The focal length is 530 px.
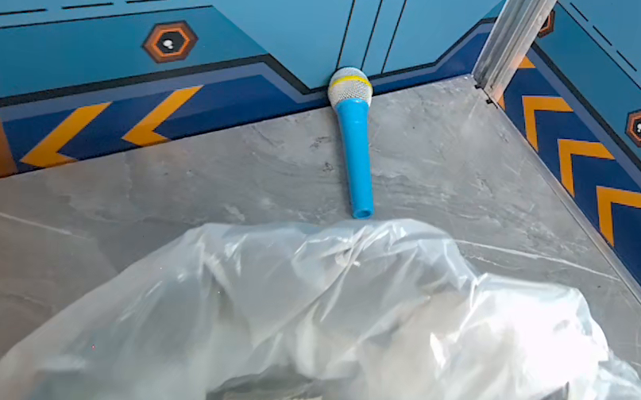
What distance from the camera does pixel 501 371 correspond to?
226 millimetres

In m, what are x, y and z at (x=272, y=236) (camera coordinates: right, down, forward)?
(-0.018, 0.013, 0.228)

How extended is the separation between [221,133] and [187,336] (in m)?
0.39

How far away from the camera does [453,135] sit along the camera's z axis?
666 millimetres

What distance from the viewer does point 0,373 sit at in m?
0.19

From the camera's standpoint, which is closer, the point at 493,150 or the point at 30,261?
the point at 30,261

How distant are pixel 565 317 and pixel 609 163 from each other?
0.50 metres

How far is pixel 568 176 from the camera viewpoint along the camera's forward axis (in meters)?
0.71

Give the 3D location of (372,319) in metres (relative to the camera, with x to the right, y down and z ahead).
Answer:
(0.027, 0.053, 0.260)

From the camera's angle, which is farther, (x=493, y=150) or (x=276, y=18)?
(x=493, y=150)

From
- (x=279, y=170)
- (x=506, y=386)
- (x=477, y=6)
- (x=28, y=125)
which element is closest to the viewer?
(x=506, y=386)

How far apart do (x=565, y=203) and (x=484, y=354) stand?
0.48m

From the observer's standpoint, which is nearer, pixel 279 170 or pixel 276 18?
pixel 276 18

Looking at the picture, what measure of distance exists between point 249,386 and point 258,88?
0.37 metres

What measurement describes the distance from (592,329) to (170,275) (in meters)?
0.20

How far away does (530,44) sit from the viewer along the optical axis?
70.3 centimetres

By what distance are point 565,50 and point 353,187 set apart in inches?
13.77

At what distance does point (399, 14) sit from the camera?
1.996 ft

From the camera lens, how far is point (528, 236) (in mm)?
597

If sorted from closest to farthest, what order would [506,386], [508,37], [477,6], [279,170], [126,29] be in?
[506,386] < [126,29] < [279,170] < [477,6] < [508,37]

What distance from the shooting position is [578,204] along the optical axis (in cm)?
70.5

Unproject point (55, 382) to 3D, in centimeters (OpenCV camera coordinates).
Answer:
(-8.0, 5.3, 19.2)

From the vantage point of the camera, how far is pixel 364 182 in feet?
1.86
